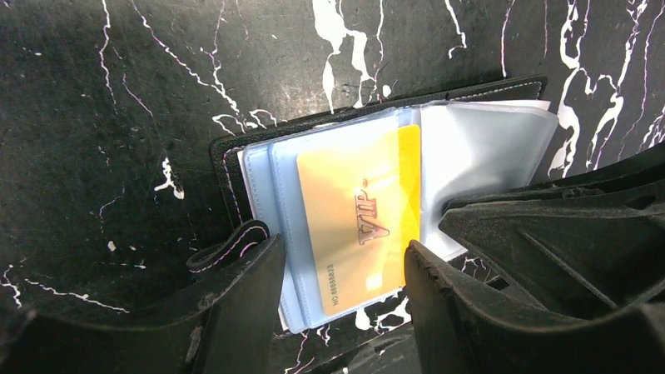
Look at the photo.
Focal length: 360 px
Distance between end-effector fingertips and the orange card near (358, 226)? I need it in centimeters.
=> 1.5 cm in a straight line.
